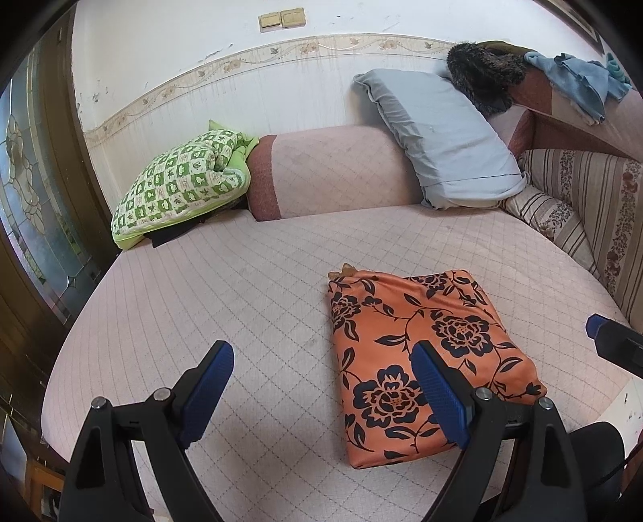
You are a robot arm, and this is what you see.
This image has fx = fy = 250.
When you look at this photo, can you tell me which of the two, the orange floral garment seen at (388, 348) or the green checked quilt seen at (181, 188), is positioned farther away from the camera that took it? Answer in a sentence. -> When the orange floral garment seen at (388, 348) and the green checked quilt seen at (181, 188) are compared by camera distance, the farther is the green checked quilt.
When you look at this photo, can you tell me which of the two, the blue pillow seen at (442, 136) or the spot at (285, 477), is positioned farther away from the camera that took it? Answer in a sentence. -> When the blue pillow seen at (442, 136) and the spot at (285, 477) are compared by camera distance, the farther is the blue pillow seen at (442, 136).
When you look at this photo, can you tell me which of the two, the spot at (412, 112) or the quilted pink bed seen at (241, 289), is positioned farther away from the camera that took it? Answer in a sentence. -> When the spot at (412, 112) and the quilted pink bed seen at (241, 289) are compared by camera distance, the farther is the spot at (412, 112).
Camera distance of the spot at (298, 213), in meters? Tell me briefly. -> The depth of the spot at (298, 213) is 0.702 meters.
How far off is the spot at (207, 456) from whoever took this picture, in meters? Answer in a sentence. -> From the viewpoint of this photo, the spot at (207, 456) is 0.219 meters away.
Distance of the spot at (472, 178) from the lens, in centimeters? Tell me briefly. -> The spot at (472, 178) sits 51.6 centimeters from the camera.
